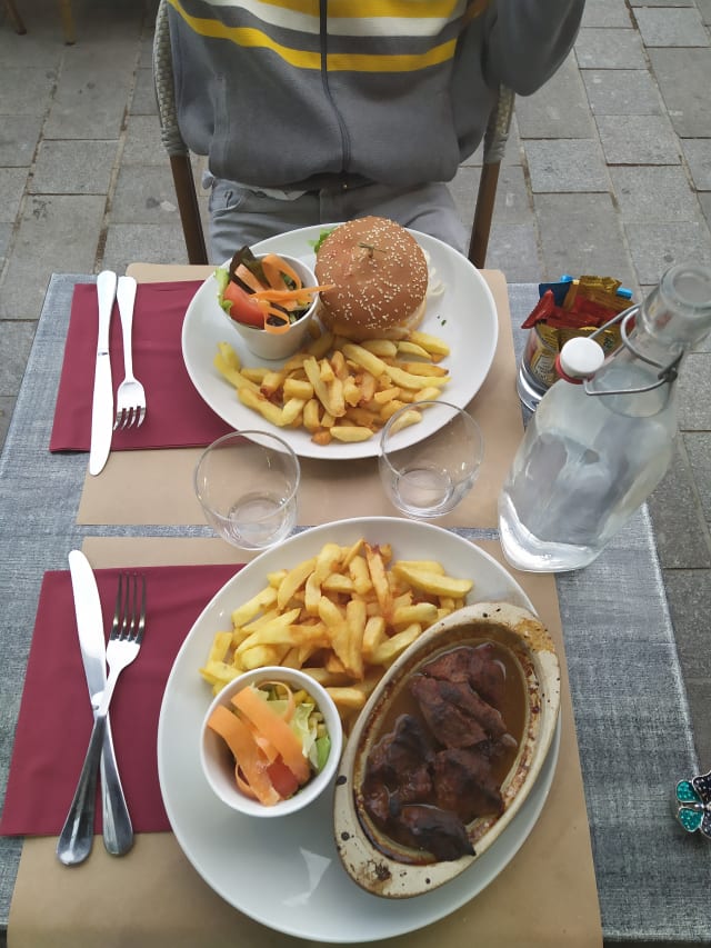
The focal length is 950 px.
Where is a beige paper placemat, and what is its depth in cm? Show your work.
Pixel: (203, 916)
Edges: (21, 867), (586, 840)
Size in the image = sqrt((586 - 21)^2 + (867 - 840)^2) = 566 px
Actual size ≈ 36.0 cm
Distance = focal length * actual size / size in the image = 950 * 36.0 / 566 = 60.4 cm
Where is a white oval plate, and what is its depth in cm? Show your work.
Pixel: (304, 840)
Edges: (281, 930), (361, 520)
Size in the image = sqrt((361 - 281)^2 + (930 - 520)^2) = 418 px
Actual size ≈ 26.7 cm
Distance = focal length * actual size / size in the image = 950 * 26.7 / 418 = 60.7 cm
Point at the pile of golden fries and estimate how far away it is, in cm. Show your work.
Pixel: (336, 619)
Edges: (200, 670), (471, 581)
Size in the image = sqrt((471 - 200)^2 + (670 - 581)^2) = 285 px
Actual size ≈ 19.6 cm
Distance = focal length * actual size / size in the image = 950 * 19.6 / 285 = 65.3 cm
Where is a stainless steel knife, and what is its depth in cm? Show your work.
Pixel: (110, 772)
Edges: (79, 550), (112, 855)
Size in the image = sqrt((112 - 79)^2 + (855 - 550)^2) = 307 px
Actual size ≈ 20.4 cm
Distance = focal length * actual size / size in the image = 950 * 20.4 / 307 = 63.1 cm
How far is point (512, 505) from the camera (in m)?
0.724
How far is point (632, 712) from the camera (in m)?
0.669
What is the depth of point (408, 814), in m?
0.555
